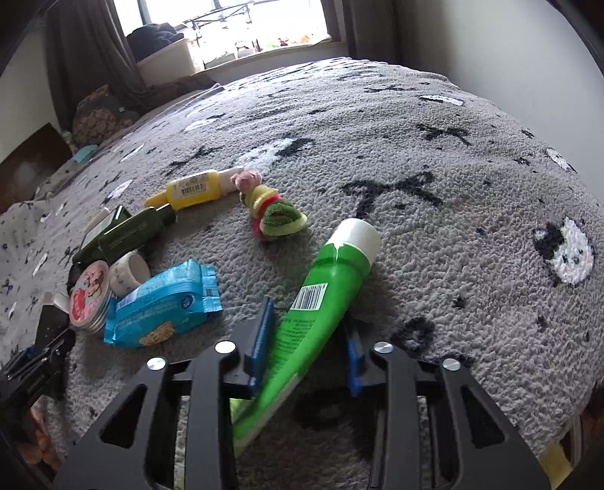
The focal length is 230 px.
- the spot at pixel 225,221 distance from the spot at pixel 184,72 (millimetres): 1662
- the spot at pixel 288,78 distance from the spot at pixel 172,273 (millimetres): 678
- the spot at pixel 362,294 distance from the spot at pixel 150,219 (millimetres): 185
